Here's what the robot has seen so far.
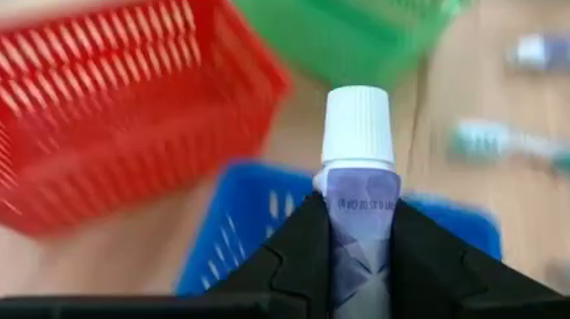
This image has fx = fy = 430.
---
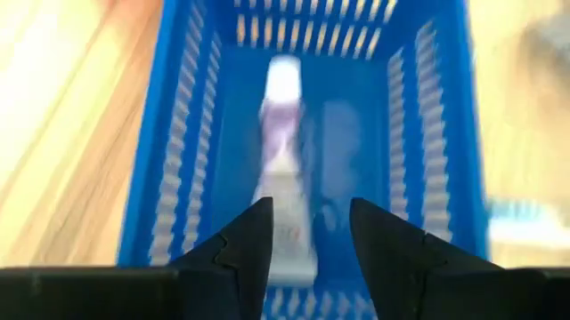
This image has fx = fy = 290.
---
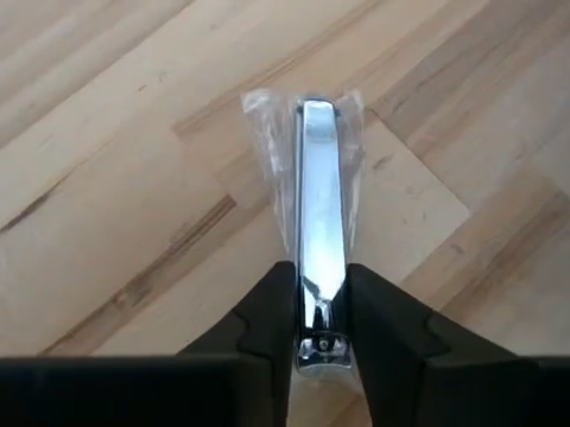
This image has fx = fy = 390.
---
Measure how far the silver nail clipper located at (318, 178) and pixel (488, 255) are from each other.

5.4 centimeters.

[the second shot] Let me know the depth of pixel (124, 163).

14.3 centimeters.

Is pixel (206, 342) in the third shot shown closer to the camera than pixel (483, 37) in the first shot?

Yes.

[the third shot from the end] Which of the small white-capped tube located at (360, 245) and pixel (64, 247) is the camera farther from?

Pixel (64, 247).

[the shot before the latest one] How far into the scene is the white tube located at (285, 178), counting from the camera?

12.1 centimeters.

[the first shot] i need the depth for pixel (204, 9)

26.7 centimeters.

